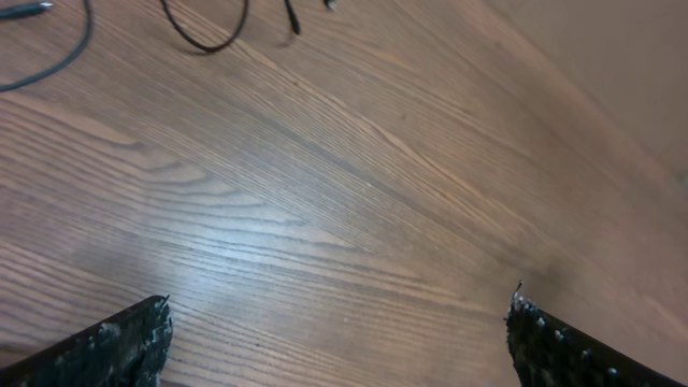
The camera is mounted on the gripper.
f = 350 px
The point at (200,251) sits 0.336 m from the camera.
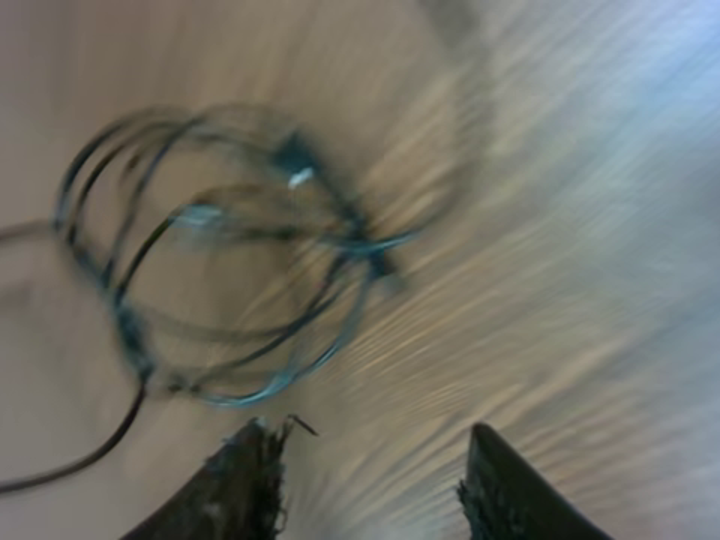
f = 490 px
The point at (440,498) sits 0.366 m from the camera.
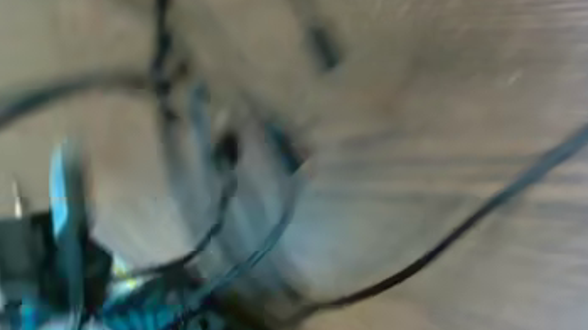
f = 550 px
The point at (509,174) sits 0.297 m from the camera.
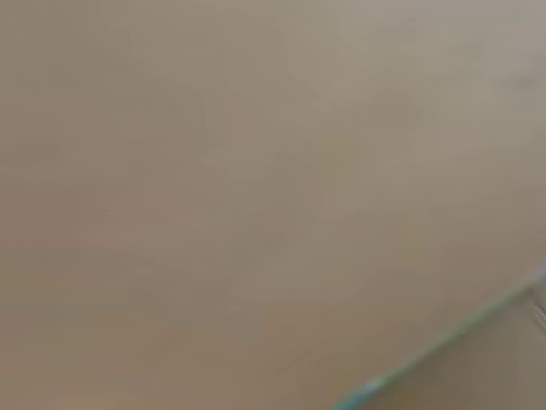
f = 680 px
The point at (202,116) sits 0.340 m from the camera.
